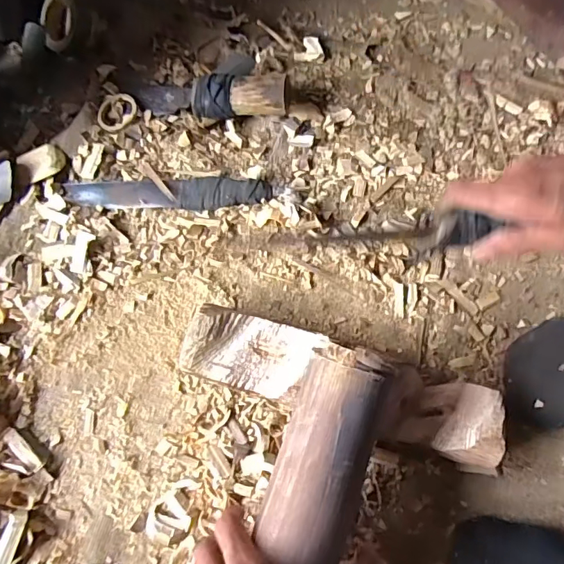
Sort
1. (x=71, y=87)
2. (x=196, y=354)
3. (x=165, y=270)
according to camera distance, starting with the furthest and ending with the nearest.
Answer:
(x=71, y=87)
(x=165, y=270)
(x=196, y=354)

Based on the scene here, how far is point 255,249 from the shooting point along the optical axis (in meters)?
0.536

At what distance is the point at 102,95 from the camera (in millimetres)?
580

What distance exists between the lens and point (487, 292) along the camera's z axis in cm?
51.6

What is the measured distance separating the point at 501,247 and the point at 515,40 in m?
0.374

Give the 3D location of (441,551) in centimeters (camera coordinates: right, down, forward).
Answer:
(14.9, 25.1, 44.9)

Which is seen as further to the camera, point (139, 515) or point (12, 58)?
point (12, 58)

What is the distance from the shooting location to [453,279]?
51.9 cm

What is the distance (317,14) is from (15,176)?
430mm

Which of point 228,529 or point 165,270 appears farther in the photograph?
point 165,270

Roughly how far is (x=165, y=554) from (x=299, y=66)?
1.840 feet

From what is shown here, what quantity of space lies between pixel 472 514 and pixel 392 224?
0.303 meters

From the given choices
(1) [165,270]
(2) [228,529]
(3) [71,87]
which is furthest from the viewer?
(3) [71,87]

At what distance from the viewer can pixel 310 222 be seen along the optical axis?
1.723 ft

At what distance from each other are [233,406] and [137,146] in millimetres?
322

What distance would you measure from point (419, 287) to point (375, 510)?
22.7cm

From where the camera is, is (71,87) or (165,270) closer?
(165,270)

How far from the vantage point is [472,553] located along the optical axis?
43.9 centimetres

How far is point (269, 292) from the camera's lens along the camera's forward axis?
525mm

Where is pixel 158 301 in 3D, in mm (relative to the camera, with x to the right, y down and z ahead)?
(-134, 21, 523)

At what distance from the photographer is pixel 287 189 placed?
538mm

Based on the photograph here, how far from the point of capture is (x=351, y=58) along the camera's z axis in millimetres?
598

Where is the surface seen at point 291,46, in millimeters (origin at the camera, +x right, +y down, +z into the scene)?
(12, -293, 597)
